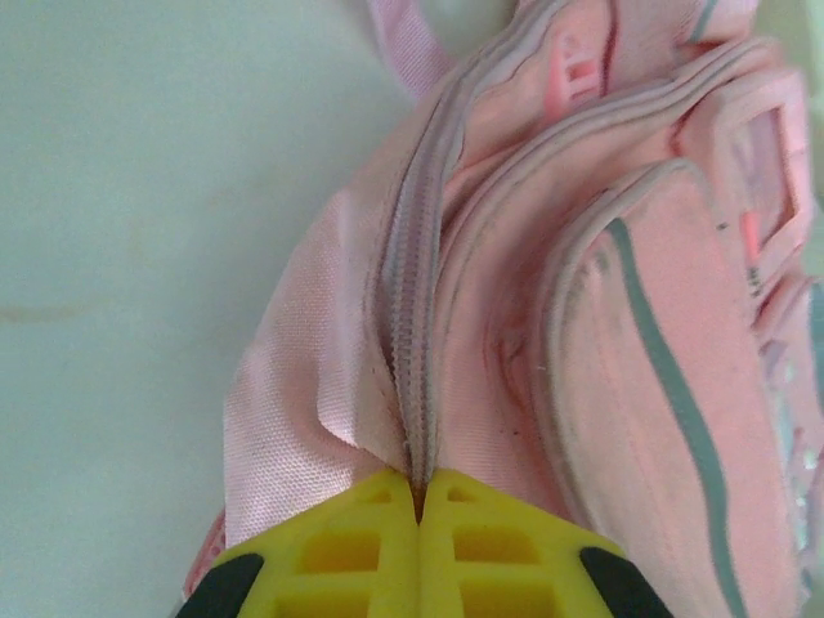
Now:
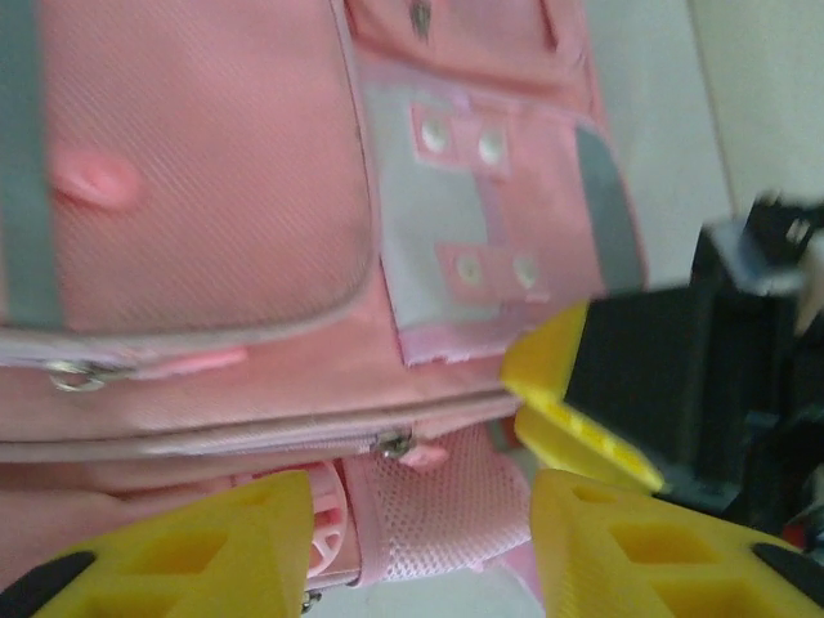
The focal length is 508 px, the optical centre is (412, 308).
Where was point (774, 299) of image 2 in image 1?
out of view
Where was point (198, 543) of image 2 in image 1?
on the gripper
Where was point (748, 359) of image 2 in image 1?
out of view
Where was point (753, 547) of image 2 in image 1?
on the gripper
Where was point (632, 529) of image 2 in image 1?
on the gripper
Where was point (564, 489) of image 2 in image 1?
on the gripper
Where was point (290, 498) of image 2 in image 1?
on the gripper
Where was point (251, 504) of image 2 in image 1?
on the gripper
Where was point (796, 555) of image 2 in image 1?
on the gripper
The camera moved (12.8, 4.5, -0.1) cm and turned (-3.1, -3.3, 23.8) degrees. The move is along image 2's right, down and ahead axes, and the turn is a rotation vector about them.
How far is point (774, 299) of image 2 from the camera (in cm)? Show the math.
In image 1: out of view, so can't triangulate
Estimated depth ≈ 14.9 cm
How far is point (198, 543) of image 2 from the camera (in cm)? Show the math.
In image 1: it moves with the camera, so can't triangulate
Estimated depth ≈ 7.2 cm
